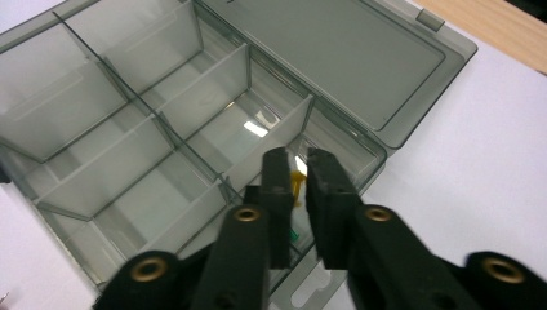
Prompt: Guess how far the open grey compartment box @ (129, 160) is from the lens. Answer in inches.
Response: 5.8 inches

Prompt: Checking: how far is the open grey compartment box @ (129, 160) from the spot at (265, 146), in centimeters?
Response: 7.2 centimeters

